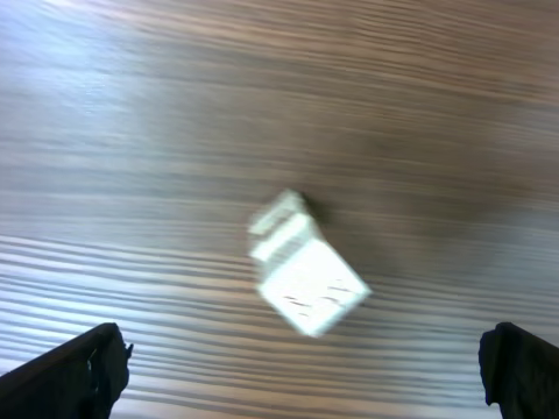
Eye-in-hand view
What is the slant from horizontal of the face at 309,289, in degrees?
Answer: 2
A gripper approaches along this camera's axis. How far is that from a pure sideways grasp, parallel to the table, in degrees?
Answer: 77
